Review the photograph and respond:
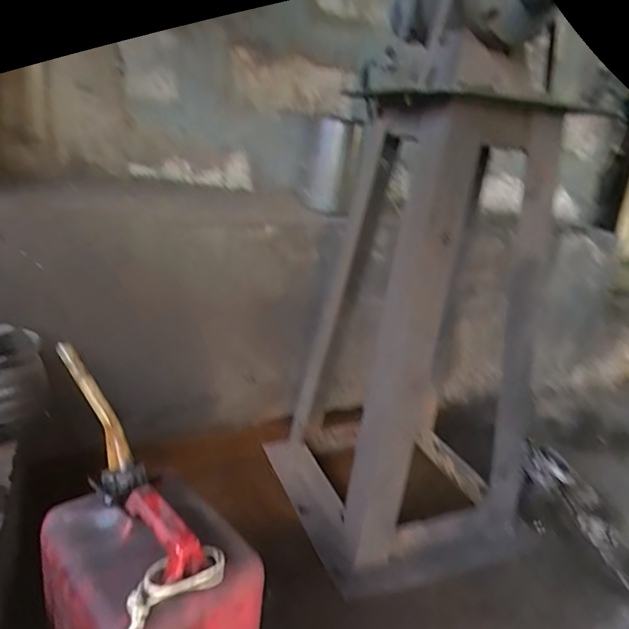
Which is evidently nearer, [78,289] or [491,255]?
[78,289]

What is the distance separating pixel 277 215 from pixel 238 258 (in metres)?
0.14

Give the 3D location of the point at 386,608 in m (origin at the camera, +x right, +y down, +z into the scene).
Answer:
(0.109, 0.449, 0.771)

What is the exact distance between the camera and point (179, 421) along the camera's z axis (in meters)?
1.11

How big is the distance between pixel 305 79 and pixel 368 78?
42.0 cm

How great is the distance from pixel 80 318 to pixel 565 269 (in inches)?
51.10

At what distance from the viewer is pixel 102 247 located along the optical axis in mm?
993

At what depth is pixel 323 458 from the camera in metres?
1.11

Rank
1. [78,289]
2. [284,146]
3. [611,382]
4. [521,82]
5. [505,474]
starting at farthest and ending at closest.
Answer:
[611,382], [284,146], [78,289], [505,474], [521,82]

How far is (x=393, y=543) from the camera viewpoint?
33.84 inches

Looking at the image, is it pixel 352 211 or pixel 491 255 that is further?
pixel 491 255

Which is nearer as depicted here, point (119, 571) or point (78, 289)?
point (119, 571)

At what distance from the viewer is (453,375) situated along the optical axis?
4.628 feet

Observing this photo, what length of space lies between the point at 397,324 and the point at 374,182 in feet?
0.80

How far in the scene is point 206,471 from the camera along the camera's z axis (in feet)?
3.35

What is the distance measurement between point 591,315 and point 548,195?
2.988 feet

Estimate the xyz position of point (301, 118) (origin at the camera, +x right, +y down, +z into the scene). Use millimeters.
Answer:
(-30, -472, 1218)

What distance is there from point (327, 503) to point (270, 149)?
2.774 ft

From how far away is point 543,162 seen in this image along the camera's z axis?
2.463ft

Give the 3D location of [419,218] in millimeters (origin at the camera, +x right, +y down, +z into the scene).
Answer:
(154, -141, 746)

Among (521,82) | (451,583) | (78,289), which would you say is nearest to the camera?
(521,82)

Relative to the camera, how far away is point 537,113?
72.5cm

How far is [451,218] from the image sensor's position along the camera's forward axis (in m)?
0.74
